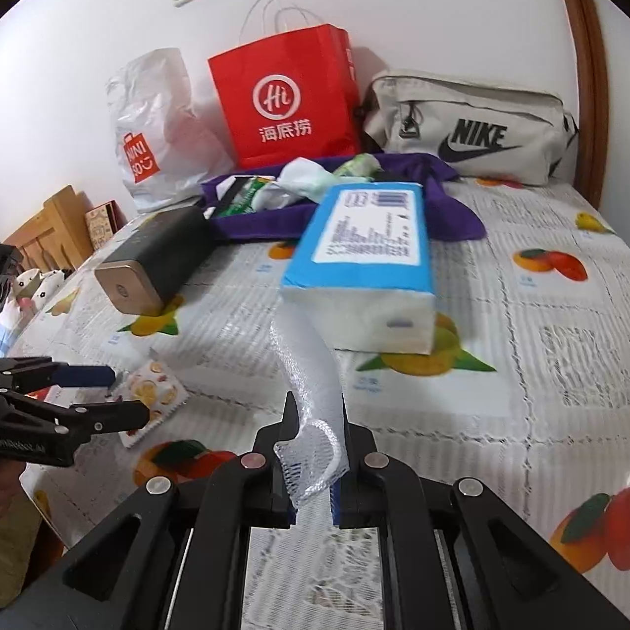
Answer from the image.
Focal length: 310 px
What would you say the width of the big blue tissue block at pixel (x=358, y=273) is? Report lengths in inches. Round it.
3 inches.
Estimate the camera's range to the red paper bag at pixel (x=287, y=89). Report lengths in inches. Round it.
16 inches.
